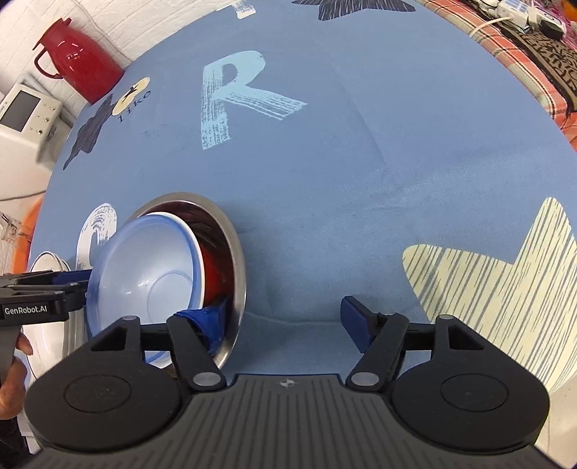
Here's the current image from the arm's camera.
Kindly provide the distance between the red bowl seen at <212, 274> and the stacked bowls seen at <151, 274>.
In the real scene, the red bowl seen at <212, 274> and the stacked bowls seen at <151, 274> are separated by 7.1 centimeters, point to point.
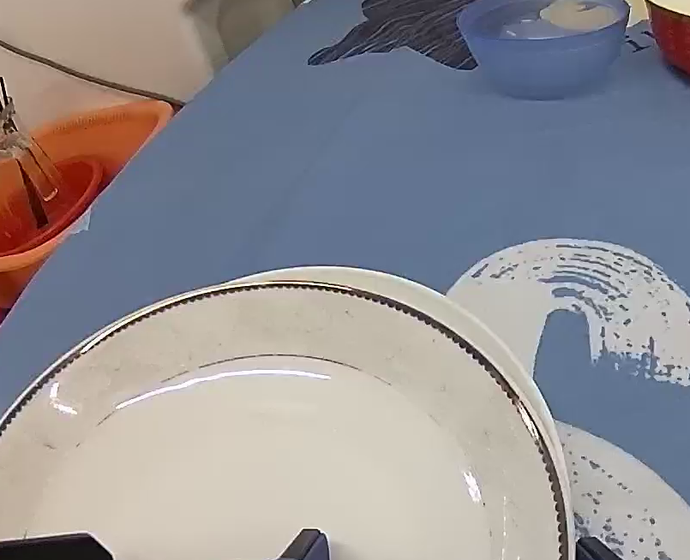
Kindly provide the distance between the surface at <410, 216> and the surface at <315, 147>.
In the real scene, the surface at <410, 216> and the surface at <315, 147> are separated by 10.6 centimeters, point to point.
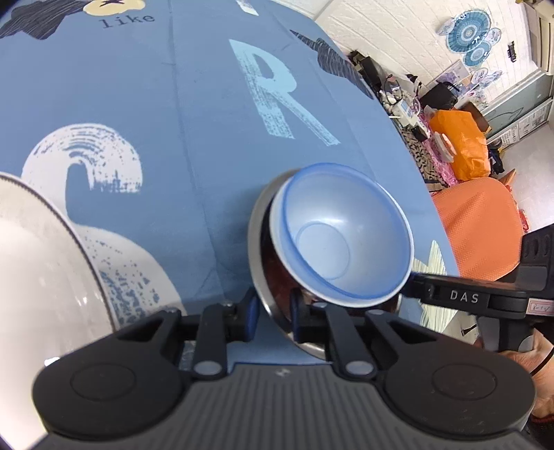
Kindly provide the distance between the blue bowl seen at <341, 235> and the surface at <182, 180>.
In the real scene, the blue bowl seen at <341, 235> and the surface at <182, 180> are separated by 13.2 centimeters, point to point.
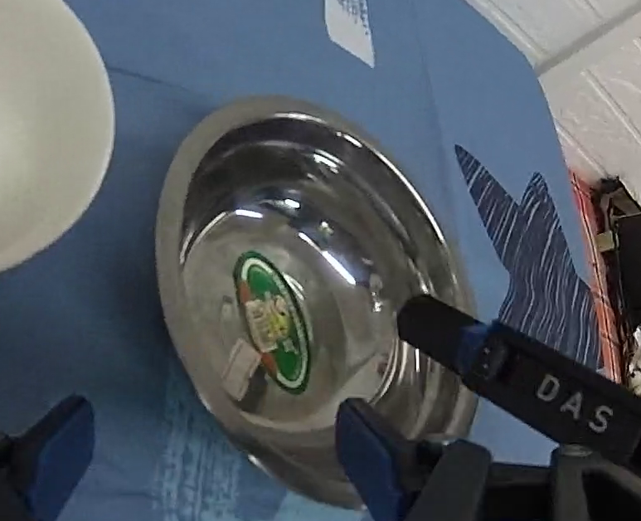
Kindly provide the distance between the surface at <6, 275> and the surface at <290, 147>.
In the real scene, the surface at <6, 275> and the surface at <290, 147> are separated by 11.2 centimeters, point to point.
